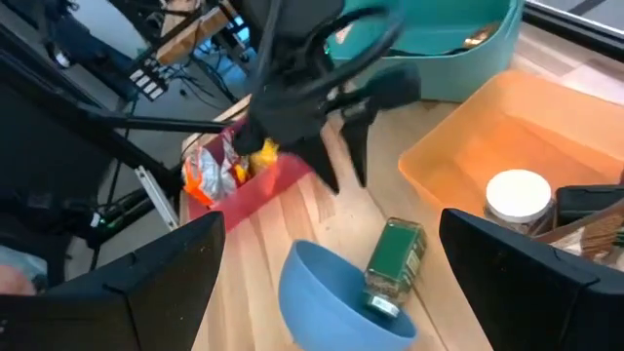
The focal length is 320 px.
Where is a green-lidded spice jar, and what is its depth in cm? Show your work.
Pixel: (400, 250)
Opposite edges: (376, 311), (411, 223)
Apparent span = √((411 - 376)² + (311 - 223)²) = 95 px
Real span ≈ 10.3 cm
Distance from the camera = focal length × real span / apparent span = 320 × 10.3 / 95 = 34.7 cm
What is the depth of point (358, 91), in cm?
28.1
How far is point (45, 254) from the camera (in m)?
2.38
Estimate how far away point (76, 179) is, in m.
2.88
